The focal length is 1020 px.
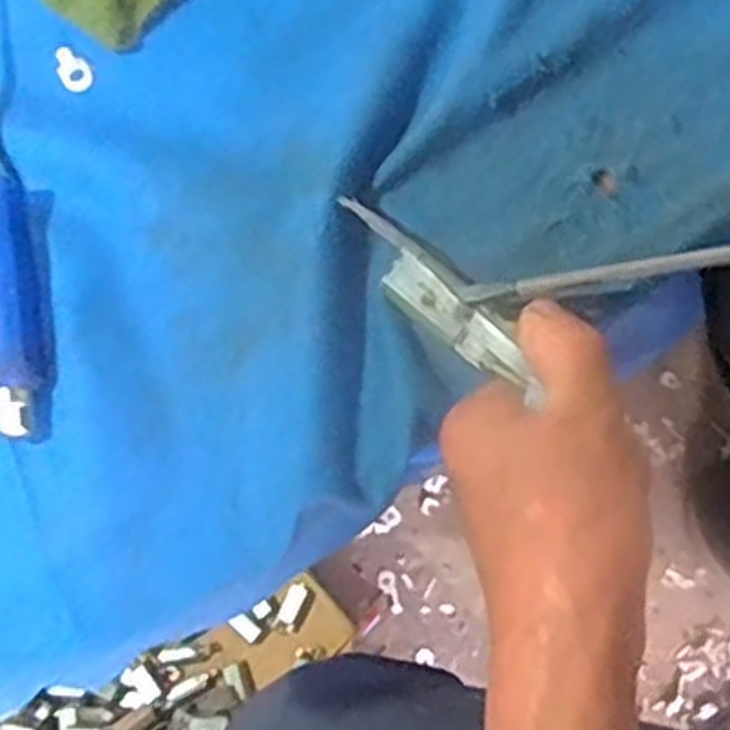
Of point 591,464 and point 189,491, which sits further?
point 189,491

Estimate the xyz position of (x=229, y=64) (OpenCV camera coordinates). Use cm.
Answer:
(-5.0, -11.2, 38.2)

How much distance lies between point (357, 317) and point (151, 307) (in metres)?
0.073

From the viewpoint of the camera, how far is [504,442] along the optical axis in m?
0.312

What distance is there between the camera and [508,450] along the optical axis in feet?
1.015

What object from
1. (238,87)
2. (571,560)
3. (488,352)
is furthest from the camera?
(238,87)

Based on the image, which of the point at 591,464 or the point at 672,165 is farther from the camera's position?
the point at 672,165

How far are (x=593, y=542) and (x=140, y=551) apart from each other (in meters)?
0.153

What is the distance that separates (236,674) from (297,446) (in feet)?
2.165

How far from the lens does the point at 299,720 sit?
511 millimetres

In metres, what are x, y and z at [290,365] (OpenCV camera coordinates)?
(-0.024, 0.000, 0.351)

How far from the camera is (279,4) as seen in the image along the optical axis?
1.246ft

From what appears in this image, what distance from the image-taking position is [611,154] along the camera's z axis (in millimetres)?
356

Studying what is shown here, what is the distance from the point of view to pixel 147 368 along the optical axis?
1.184 ft

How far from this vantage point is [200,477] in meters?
0.354

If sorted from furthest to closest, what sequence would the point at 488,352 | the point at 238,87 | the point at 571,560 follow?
the point at 238,87, the point at 488,352, the point at 571,560

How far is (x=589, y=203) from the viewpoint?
35.4cm

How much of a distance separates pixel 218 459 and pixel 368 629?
62.0 cm

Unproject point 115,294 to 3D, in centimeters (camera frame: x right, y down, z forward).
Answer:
(-8.7, -2.5, 36.9)

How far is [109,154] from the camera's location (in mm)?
382

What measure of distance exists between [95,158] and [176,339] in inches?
3.08

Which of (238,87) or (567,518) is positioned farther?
(238,87)

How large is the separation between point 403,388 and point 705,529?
0.617 metres
